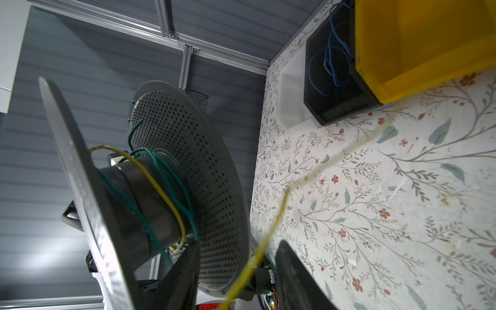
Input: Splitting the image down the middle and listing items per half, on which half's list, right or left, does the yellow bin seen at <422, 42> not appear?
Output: Left
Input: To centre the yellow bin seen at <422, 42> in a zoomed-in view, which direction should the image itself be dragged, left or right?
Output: Left
